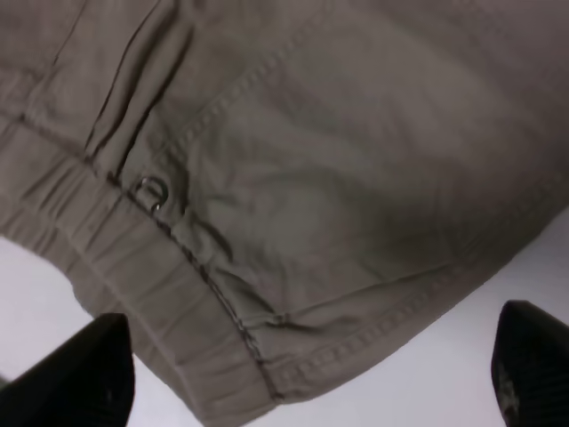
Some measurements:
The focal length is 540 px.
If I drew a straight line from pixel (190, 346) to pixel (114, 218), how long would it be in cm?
8.0 centimeters

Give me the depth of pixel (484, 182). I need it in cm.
30.0 centimeters

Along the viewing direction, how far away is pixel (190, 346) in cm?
28.5 centimeters

